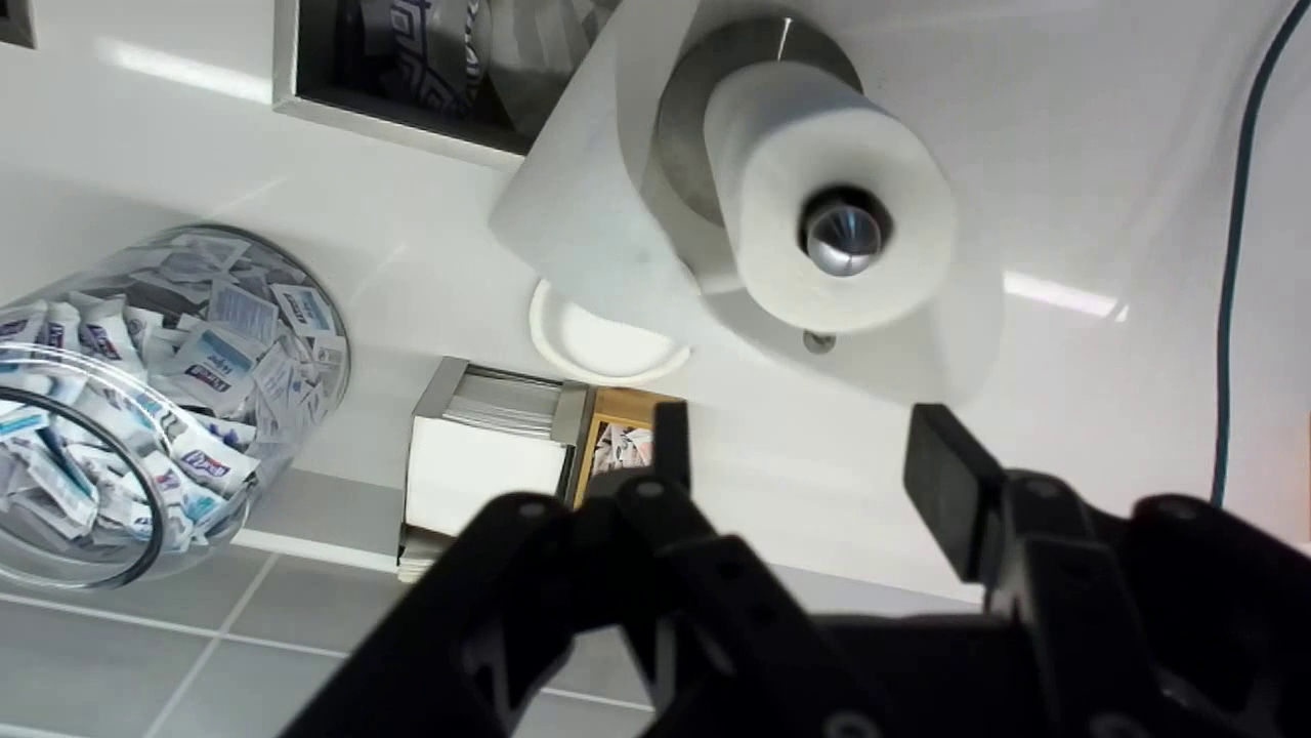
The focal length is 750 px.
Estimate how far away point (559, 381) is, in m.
0.719
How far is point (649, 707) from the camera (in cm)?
64.4
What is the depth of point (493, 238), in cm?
65.8
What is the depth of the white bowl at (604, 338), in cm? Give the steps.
True size ≈ 13.4 cm
Edge pixels: (527, 314), (661, 377)
Size in the image = √((661 - 527)² + (377 - 314)²) = 148 px
Depth = focal length · true size / size in the image = 750 · 13.4 / 148 = 67.9 cm
